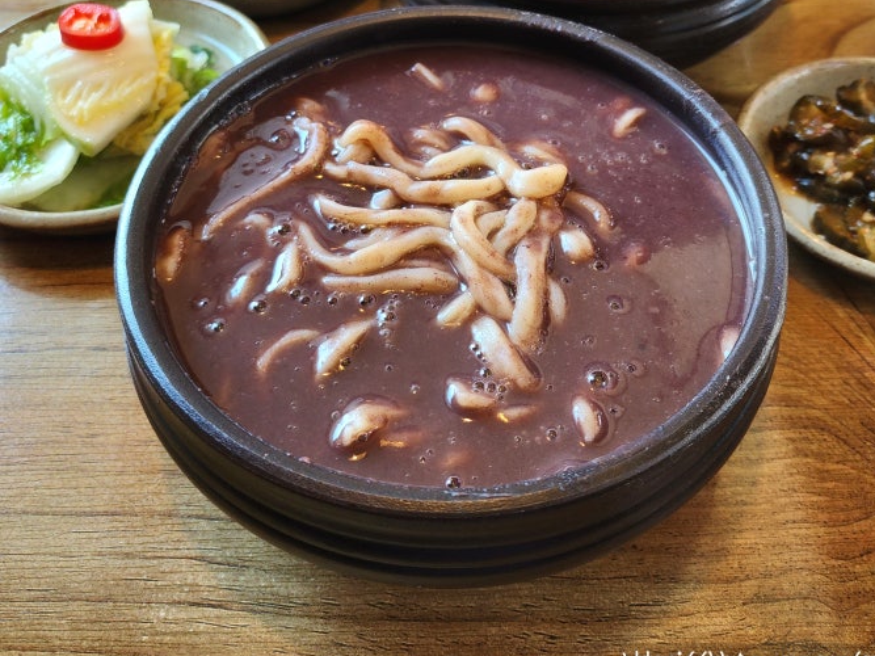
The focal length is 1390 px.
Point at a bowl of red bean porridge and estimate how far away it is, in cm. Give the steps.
Location: (451, 290)
Edge pixels: (121, 301), (782, 285)
Size in pixels = sqrt((782 - 121)^2 + (301 - 285)^2) = 661 px
Physical size ≈ 20.0 cm
Depth = focal length * physical size / size in pixels = 1390 * 20.0 / 661 = 42.1 cm
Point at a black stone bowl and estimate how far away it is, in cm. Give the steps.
Location: (446, 516)
Edge pixels: (131, 358), (777, 337)
Size in pixels = sqrt((777 - 131)^2 + (358 - 337)^2) = 646 px
Physical size ≈ 17.9 cm
Depth = focal length * physical size / size in pixels = 1390 * 17.9 / 646 = 38.5 cm
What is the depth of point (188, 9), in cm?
57.4
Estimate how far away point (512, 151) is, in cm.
45.9
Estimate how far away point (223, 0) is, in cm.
58.3
